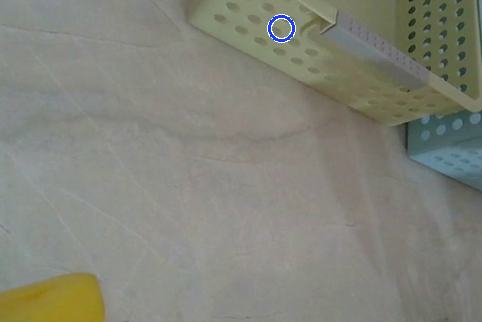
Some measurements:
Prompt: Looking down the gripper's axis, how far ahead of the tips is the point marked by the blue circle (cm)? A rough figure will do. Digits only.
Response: 18

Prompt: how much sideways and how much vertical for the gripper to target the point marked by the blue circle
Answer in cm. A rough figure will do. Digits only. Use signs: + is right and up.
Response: (-1, 2)

